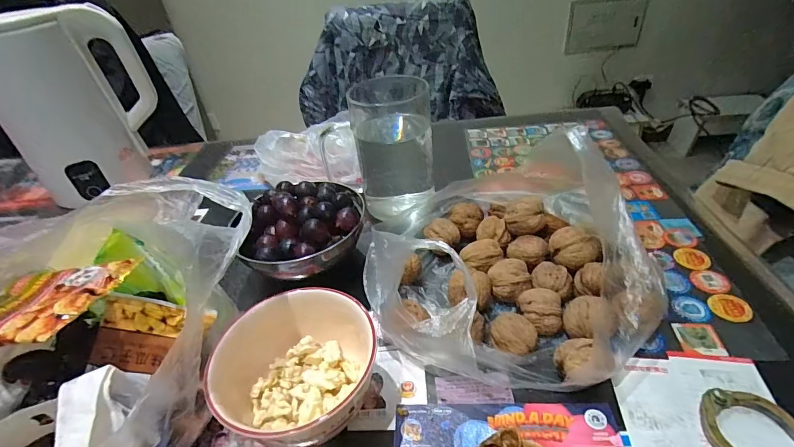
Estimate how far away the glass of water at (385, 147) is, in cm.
45.7
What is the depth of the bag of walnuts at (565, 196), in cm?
35.3
